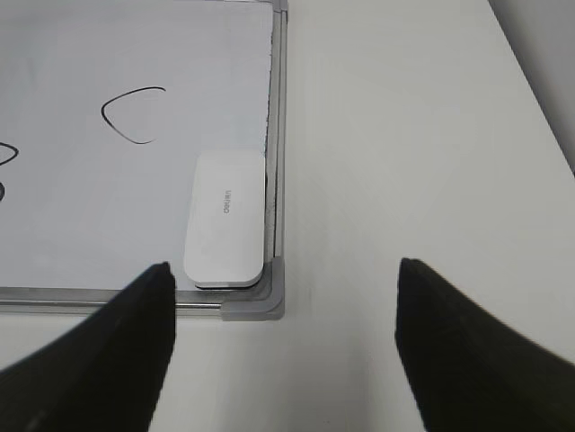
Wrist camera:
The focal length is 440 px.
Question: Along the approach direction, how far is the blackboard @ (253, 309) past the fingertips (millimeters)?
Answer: 175 millimeters

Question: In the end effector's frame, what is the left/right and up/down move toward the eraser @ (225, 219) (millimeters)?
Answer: 47 millimeters to the left / 99 millimeters down

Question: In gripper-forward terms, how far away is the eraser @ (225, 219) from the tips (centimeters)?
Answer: 24.0 centimeters

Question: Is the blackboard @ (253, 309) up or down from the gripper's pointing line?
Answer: down

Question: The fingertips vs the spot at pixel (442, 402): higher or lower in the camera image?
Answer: higher

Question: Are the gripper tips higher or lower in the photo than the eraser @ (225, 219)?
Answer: lower

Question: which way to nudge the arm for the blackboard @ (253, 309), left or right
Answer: left

